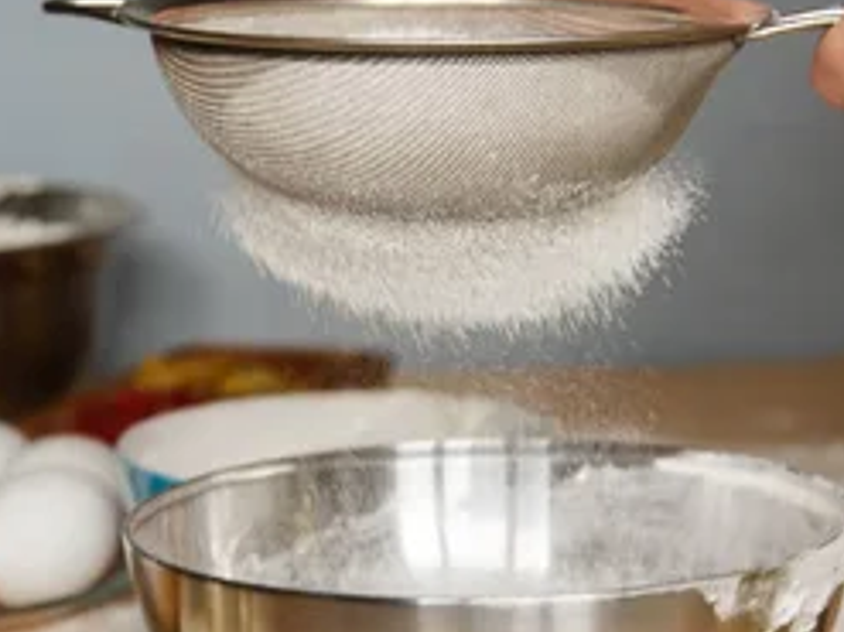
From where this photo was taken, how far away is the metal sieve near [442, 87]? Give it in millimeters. 1172 millimeters
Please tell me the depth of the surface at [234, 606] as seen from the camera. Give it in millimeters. 1067 millimeters
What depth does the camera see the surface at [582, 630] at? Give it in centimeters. 104.4 centimeters
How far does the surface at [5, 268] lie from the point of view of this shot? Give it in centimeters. 153.0 centimeters
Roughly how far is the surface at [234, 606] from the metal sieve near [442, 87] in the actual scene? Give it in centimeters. 19.3 centimeters
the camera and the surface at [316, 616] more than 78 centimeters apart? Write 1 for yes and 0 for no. 1
